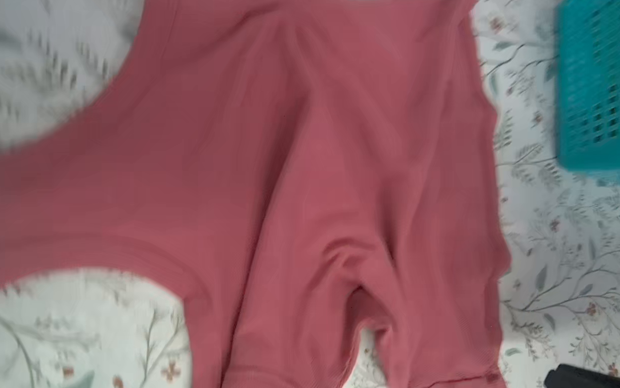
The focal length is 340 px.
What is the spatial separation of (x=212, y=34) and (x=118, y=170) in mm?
119

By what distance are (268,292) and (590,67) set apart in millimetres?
400

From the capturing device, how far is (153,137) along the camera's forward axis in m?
0.23

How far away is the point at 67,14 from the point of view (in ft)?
0.73

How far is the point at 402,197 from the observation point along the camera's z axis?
315 millimetres

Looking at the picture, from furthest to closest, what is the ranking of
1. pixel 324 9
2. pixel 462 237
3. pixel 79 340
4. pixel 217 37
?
pixel 462 237, pixel 324 9, pixel 217 37, pixel 79 340

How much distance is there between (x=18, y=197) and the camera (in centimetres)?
19.4

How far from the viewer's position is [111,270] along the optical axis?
208 millimetres

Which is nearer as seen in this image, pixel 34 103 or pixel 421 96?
pixel 34 103

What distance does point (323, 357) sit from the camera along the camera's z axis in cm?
26.0

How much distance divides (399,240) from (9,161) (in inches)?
11.34

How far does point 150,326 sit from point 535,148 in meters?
0.43

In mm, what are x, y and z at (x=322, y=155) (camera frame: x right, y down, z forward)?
(8, -28, 286)

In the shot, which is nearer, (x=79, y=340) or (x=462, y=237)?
(x=79, y=340)

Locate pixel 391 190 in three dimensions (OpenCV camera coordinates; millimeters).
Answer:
(71, -1, 311)

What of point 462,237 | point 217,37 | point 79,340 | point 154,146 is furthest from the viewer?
point 462,237

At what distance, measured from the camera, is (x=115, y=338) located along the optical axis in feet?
0.67

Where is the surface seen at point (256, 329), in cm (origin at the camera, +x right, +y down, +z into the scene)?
(-4.0, 9.3, 23.7)

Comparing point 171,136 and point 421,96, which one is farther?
point 421,96

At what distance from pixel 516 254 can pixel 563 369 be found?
123 millimetres

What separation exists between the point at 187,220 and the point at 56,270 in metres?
0.08

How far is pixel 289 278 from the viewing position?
10.13 inches

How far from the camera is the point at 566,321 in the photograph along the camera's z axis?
0.39 m
